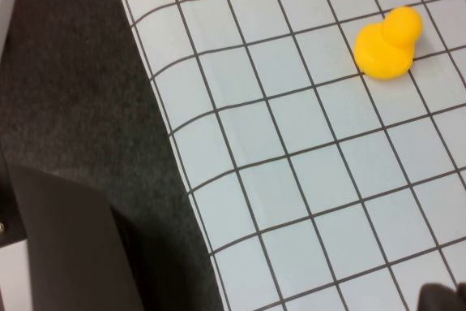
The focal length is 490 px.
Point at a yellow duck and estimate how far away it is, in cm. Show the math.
Location: (389, 41)
Edges: (359, 33), (413, 49)
Span in pixels = √((413 - 359)² + (49 - 33)²) = 56 px
Actual span ≈ 4.4 cm
Depth = focal length · actual span / span in pixels = 490 · 4.4 / 56 = 38.5 cm
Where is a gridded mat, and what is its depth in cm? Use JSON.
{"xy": [325, 187], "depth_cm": 36.2}
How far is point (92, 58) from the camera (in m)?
1.275
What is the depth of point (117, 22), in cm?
131.2
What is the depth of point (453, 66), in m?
0.406
